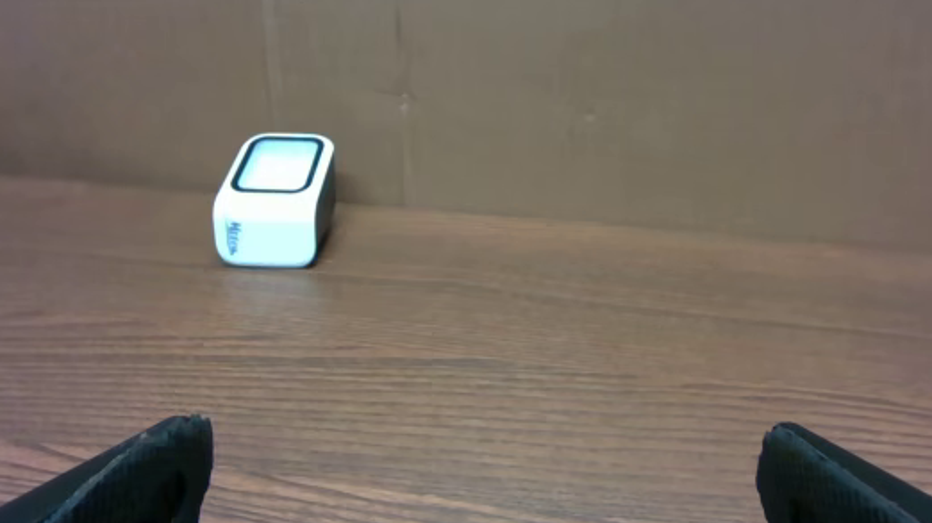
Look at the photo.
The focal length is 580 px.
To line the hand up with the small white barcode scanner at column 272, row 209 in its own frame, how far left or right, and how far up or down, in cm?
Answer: Go 18.3 cm to the left and 11.2 cm down.
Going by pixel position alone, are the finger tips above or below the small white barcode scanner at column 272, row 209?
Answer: The finger tips appear below the small white barcode scanner at column 272, row 209 in the photo.
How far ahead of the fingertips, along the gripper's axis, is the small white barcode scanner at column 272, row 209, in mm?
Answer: Approximately 385 mm.
